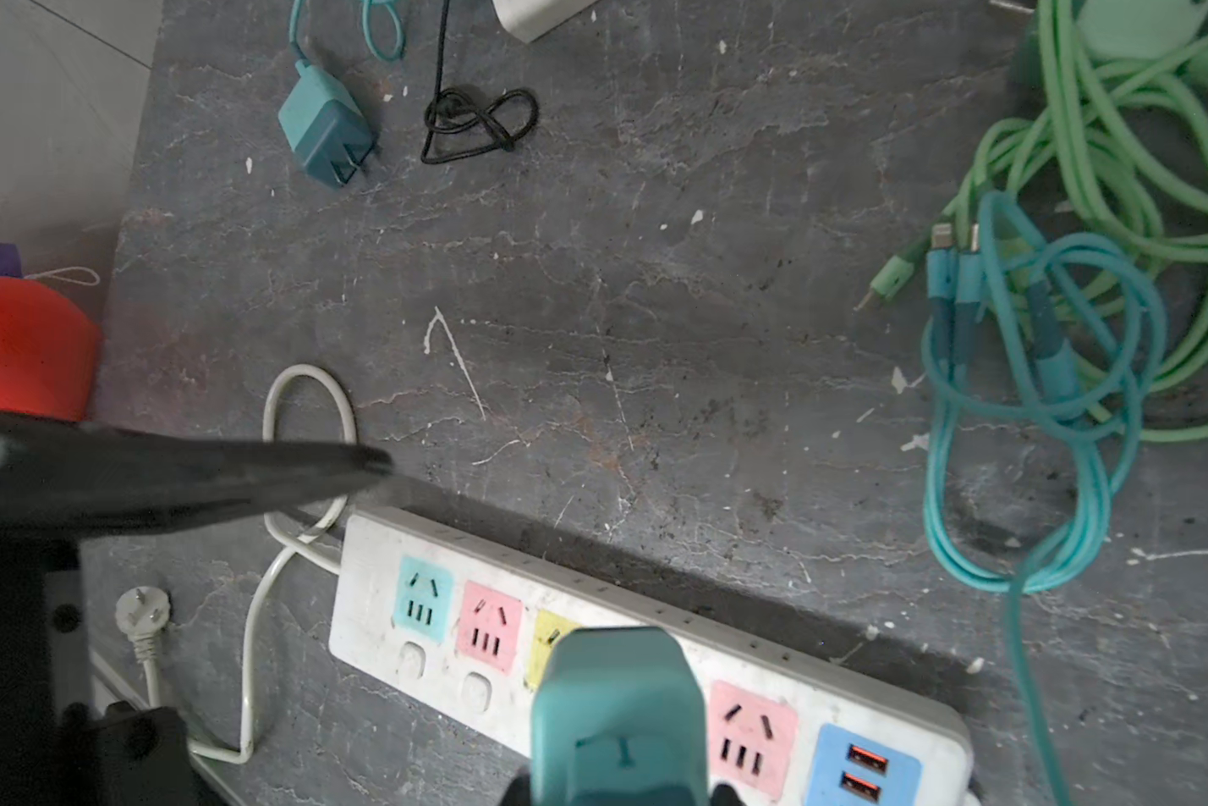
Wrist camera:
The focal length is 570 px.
Operator: If someone said the white power strip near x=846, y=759 is to the right of the teal plug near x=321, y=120 in this photo, would they be right?
Robot: yes
Operator: After rotating the picture half a turn, is the teal plug on the left or right of the white power strip?
Robot: right
Operator: If a function returns true when its first argument is farther from the camera, does `check(the teal plug, the white power strip)` return true?
Robot: yes
Operator: To focus on the white power strip instead of the teal plug, should a photographer set the lens nearer or farther?
Robot: nearer
Operator: If a printer prints this photo starting from its bottom edge, which of the teal plug or the white power strip gets printed first?
Robot: the white power strip
